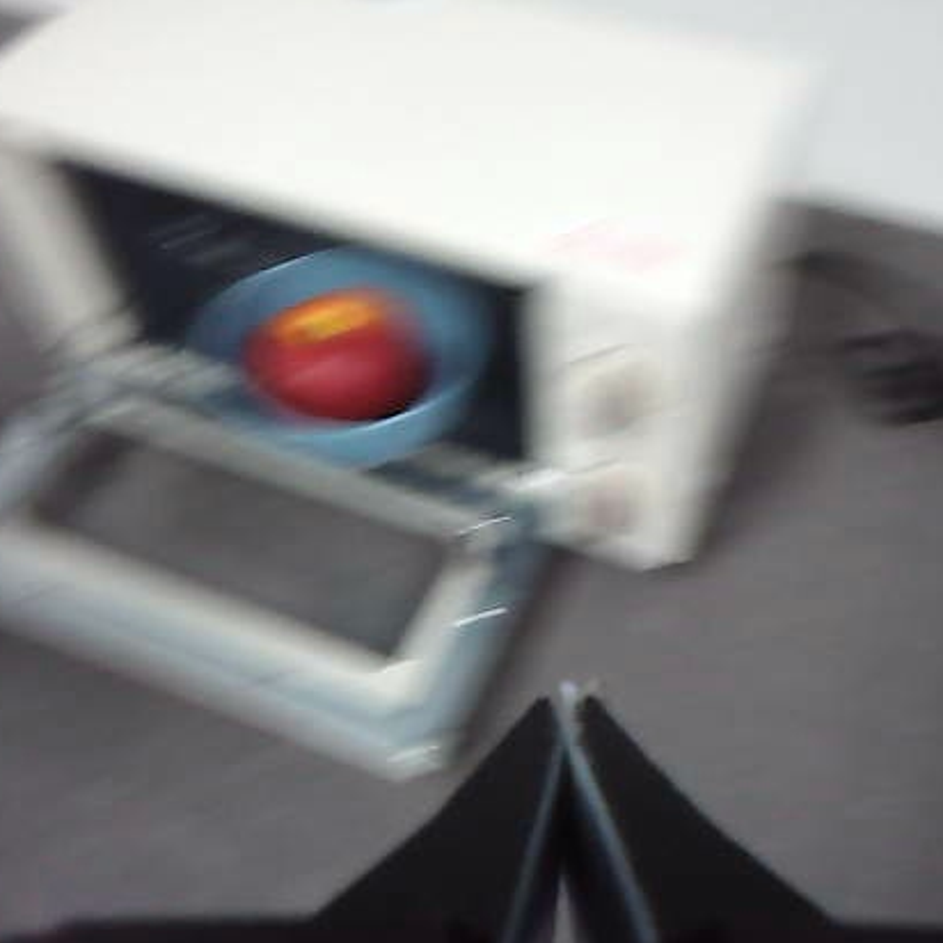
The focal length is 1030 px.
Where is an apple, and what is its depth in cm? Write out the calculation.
Pixel: (335, 355)
Endpoints: (261, 393), (416, 331)
Size in pixels = sqrt((416 - 261)**2 + (393 - 331)**2) = 167 px
Real size ~ 7.5 cm
Distance from the camera = focal length * real size / size in pixels = 1030 * 7.5 / 167 = 46.3 cm
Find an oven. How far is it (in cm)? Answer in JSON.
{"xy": [504, 186], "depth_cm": 43.9}
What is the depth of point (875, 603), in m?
0.566
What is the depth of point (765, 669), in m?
0.539
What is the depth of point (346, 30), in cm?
51.4
